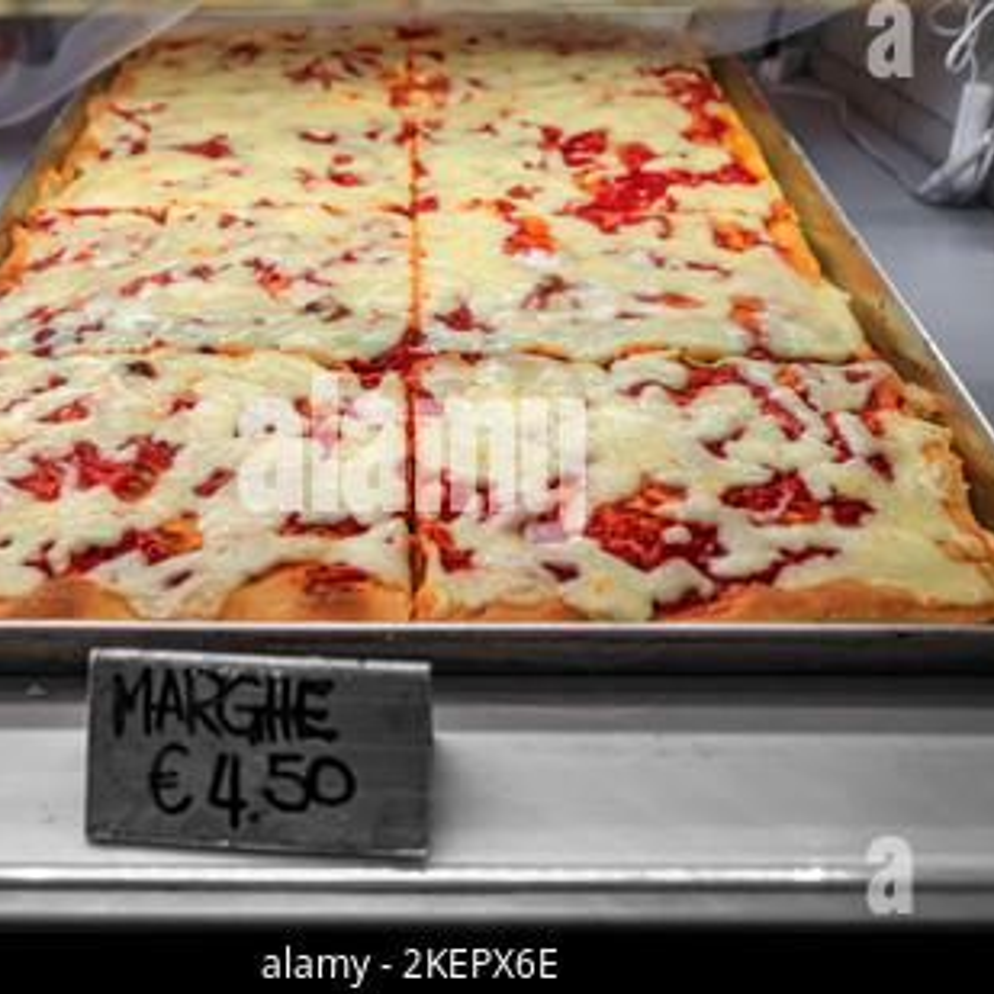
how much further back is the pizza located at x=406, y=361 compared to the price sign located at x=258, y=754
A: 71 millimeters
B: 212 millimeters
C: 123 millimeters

B

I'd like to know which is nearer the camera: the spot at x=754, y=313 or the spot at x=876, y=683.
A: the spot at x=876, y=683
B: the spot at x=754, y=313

A

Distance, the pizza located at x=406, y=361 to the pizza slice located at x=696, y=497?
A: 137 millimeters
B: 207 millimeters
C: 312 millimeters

A

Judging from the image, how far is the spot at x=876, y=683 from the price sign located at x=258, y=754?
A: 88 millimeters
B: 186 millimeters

B

